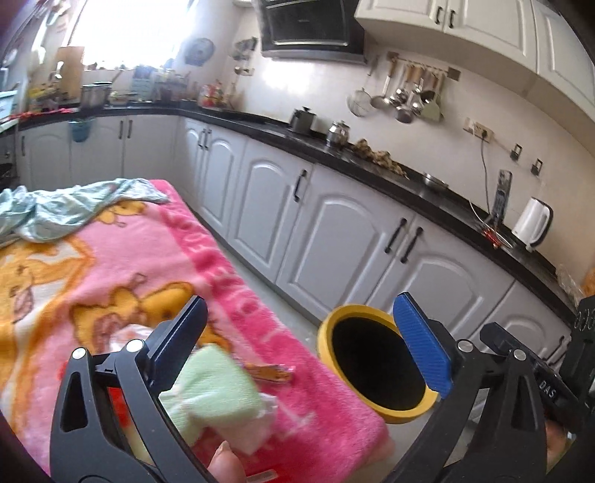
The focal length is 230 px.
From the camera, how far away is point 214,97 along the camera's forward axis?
1.600 meters

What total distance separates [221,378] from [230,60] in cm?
248.6

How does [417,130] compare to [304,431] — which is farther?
[417,130]

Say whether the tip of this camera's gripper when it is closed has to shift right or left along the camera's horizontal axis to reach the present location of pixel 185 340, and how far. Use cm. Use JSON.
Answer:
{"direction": "left", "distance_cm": 4.8}

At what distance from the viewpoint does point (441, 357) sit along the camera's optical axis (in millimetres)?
63

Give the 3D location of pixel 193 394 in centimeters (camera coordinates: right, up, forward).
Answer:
(-8.2, -12.4, 13.5)

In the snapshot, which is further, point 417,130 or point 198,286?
point 417,130

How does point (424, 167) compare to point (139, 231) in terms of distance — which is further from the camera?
point (424, 167)

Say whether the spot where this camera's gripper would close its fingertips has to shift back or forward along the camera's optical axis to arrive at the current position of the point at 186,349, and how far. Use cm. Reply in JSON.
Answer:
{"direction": "back", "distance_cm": 4.9}

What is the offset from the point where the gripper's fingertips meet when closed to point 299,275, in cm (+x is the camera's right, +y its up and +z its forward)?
(0.8, -13.0, 84.3)

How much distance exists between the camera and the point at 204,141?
1220 mm

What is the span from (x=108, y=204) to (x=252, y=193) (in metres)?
0.694

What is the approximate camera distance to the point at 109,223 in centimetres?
36.3

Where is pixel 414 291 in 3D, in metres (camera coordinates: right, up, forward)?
(0.384, -0.181, 0.670)

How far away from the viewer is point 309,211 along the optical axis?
86.6 cm

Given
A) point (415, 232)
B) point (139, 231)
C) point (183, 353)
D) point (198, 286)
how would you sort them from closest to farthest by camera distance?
point (183, 353)
point (198, 286)
point (139, 231)
point (415, 232)

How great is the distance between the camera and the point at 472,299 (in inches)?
21.26

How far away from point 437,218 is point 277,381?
58.4cm

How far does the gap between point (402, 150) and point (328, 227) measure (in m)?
0.675

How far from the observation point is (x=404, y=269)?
2.236 feet

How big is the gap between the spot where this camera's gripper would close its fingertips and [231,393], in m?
0.104

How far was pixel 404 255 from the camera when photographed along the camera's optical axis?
2.144 feet

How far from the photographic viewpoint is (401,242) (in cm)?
67.0

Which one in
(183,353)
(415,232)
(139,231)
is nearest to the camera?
(183,353)

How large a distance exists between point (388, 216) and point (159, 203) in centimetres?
65.7

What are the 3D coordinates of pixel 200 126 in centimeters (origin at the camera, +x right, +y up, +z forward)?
(-60.8, 68.6, 122.3)

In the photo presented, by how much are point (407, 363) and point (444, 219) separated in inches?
15.69
